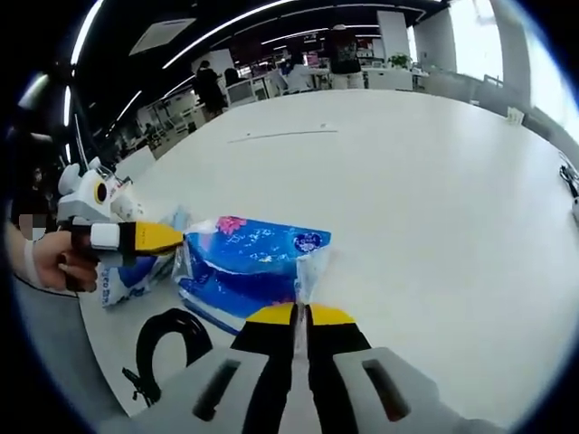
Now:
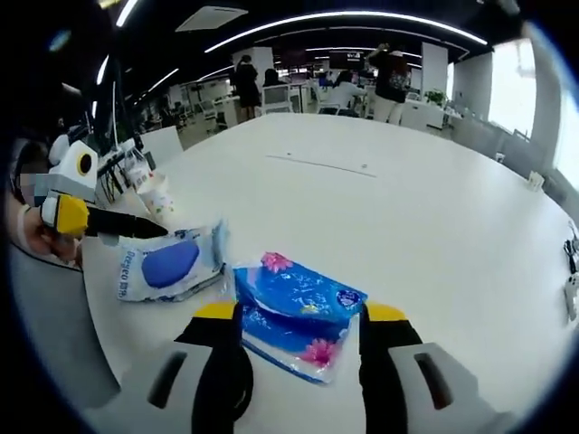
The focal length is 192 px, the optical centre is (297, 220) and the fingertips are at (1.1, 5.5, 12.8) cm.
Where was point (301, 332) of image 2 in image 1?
[258, 290]
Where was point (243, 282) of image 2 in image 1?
[196, 247]
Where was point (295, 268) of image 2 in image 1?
[249, 225]
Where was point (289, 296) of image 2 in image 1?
[242, 253]
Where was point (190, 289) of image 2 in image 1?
[154, 277]
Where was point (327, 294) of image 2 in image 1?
[282, 242]
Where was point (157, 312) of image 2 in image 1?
[133, 308]
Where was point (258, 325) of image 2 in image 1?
[215, 292]
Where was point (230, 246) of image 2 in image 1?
[191, 226]
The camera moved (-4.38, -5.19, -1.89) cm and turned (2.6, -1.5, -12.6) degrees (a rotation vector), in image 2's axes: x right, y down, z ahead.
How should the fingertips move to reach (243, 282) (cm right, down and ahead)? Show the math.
Match in image 1: (196, 247)
Lens distortion: too large to triangulate
Depth by eye ≈ 18.5 cm
Right of the camera ≈ -5.6 cm
Down from the camera ≈ 6.4 cm
Offset = (right, down, depth) − fingertips = (-5.6, 6.4, 18.5) − (1.1, 5.5, 12.8) = (-6.7, 0.9, 5.7) cm
Is that point where the fingertips would close? no
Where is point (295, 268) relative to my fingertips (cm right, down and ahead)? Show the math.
Match in image 1: (249, 225)
Lens distortion: small
With the camera's turn undone = (249, 225) rotated by (-2.6, 1.5, 12.6) degrees = (253, 224)
Parallax in y = 224 − 268 = -44 px
Pixels from centre = 224 − 220 = 4 px
Depth = (focal length × move down − pixels from centre × move ahead) ÷ parallax = (192 × (-5.19) − 4 × (-1.89)) ÷ (-44) = (-996.48 − (-7.56)) ÷ (-44) = -988.92 ÷ (-44) = 22.5 cm
Right of the camera ≈ -0.3 cm
Down from the camera ≈ 5.8 cm
Offset = (right, down, depth) − fingertips = (-0.3, 5.8, 22.5) − (1.1, 5.5, 12.8) = (-1.4, 0.3, 9.7) cm
Is that point where the fingertips would close? no
